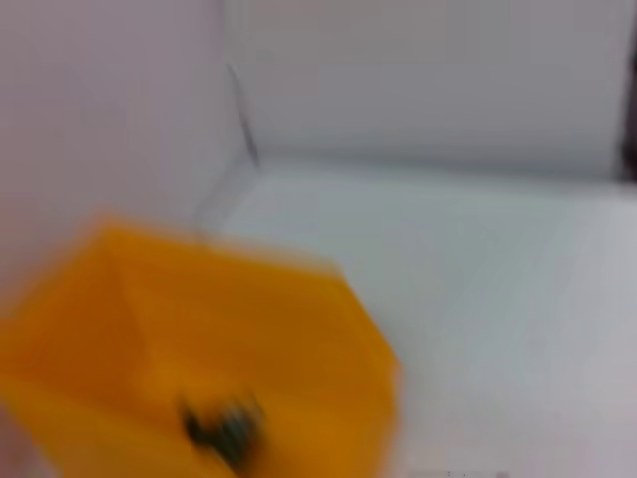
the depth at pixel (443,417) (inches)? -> 14.1 in
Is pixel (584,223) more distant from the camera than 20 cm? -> Yes
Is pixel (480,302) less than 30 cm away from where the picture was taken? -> No
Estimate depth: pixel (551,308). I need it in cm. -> 40.6 cm
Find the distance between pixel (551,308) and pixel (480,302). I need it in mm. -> 46 mm
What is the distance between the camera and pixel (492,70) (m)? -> 0.490 m
